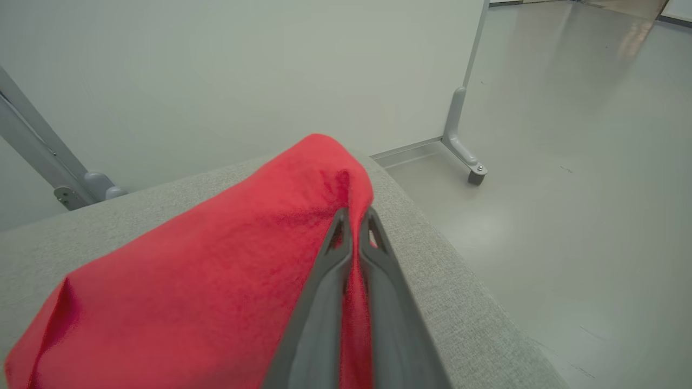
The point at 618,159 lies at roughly 899 millimeters from the camera.
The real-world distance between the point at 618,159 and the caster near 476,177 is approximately 526 millimeters.
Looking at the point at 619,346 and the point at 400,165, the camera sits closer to the point at 619,346.
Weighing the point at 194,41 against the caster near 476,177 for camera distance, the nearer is the point at 194,41.
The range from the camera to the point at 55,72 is 427 millimeters.
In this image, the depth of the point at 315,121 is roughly 699 millimeters.
